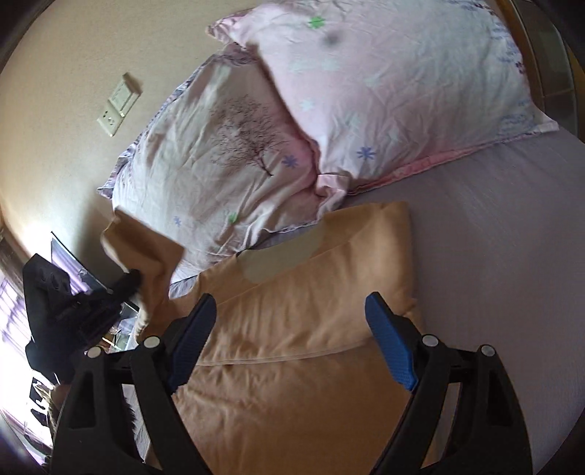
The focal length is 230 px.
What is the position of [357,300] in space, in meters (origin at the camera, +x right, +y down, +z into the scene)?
(0.067, 0.064, 0.219)

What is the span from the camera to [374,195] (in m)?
0.324

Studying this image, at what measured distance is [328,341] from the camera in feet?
0.672

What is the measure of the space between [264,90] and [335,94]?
0.405 feet

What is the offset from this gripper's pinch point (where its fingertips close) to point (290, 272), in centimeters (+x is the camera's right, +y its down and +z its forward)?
(-0.3, 1.0, 18.1)

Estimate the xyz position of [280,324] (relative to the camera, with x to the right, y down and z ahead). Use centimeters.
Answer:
(-1.3, 10.2, 25.5)

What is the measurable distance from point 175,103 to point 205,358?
1.335 feet

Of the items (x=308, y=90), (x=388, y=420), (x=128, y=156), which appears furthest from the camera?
(x=128, y=156)

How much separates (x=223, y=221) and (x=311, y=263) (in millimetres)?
171

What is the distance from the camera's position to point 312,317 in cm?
23.7

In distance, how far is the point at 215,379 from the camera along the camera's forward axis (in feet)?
0.796

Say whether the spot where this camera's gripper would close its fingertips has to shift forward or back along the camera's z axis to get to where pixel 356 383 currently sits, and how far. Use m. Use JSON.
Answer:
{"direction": "forward", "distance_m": 0.029}

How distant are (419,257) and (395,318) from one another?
0.486 feet

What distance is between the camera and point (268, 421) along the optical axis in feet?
0.555

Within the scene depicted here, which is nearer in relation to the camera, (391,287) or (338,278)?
(391,287)

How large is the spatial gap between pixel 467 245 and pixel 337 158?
0.209 metres

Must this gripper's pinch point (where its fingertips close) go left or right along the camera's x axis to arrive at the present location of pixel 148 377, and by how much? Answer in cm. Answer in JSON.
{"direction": "left", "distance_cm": 4.8}

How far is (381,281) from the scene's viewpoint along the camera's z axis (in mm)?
213

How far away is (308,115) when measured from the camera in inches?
11.01

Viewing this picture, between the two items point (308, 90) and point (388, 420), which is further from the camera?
point (308, 90)

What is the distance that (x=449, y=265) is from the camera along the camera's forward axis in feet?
0.602

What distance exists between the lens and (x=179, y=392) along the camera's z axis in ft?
0.832

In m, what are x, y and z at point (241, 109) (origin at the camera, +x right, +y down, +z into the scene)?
(-0.077, -0.195, 0.294)

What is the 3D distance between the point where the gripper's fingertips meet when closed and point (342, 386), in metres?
0.109

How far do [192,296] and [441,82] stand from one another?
1.771 ft

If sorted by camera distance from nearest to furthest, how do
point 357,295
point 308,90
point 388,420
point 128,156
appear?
point 388,420 → point 357,295 → point 308,90 → point 128,156
